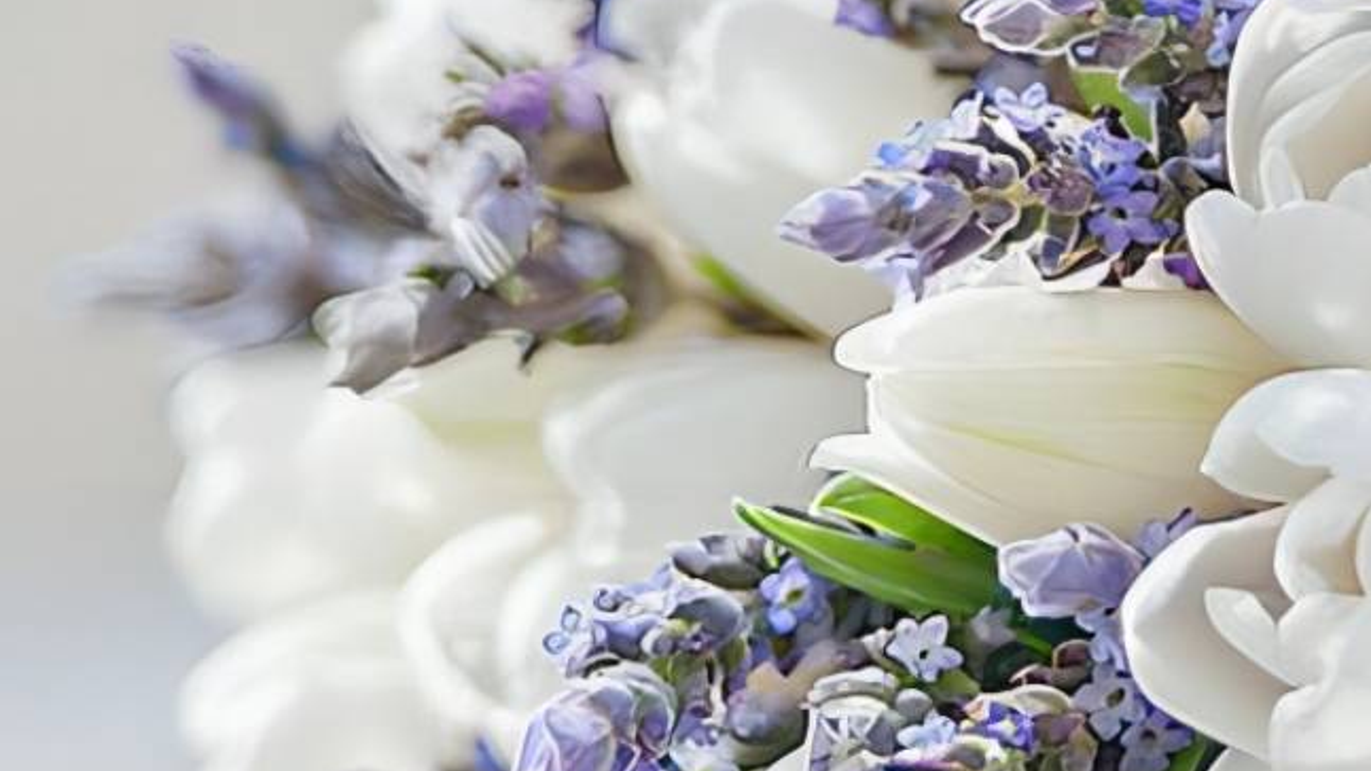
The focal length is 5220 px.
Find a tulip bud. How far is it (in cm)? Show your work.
Pixel: (1049, 405)
Opposite edges: (867, 414), (1268, 371)
Size in pixels = sqrt((1268 - 867)^2 + (414 - 371)^2) = 403 px
Actual size: about 4.3 cm
Depth = focal length * actual size / size in pixels = 5220 * 4.3 / 403 = 55.7 cm
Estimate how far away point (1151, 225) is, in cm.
56.1
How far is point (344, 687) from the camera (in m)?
0.71
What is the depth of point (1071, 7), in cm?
55.8
